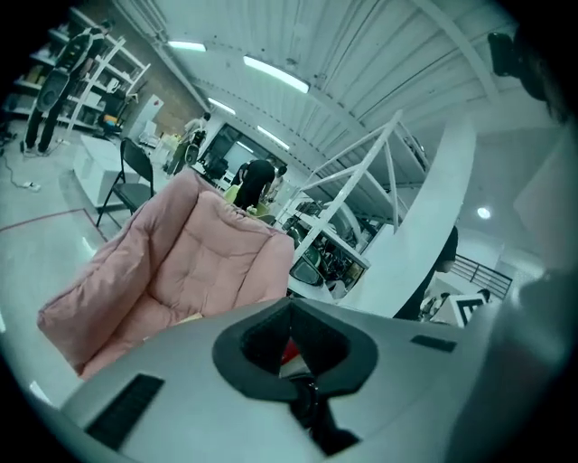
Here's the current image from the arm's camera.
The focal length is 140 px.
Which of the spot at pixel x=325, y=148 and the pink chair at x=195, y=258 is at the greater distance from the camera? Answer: the spot at pixel x=325, y=148
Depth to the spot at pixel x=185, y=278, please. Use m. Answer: 0.471 m.
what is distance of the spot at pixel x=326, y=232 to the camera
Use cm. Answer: That's 76.3 cm.
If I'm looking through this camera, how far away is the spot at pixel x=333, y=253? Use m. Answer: That's 3.786 m.
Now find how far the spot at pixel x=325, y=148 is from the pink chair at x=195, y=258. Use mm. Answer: I'd say 4072 mm.
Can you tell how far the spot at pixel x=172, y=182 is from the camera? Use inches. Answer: 16.7 in from the camera.
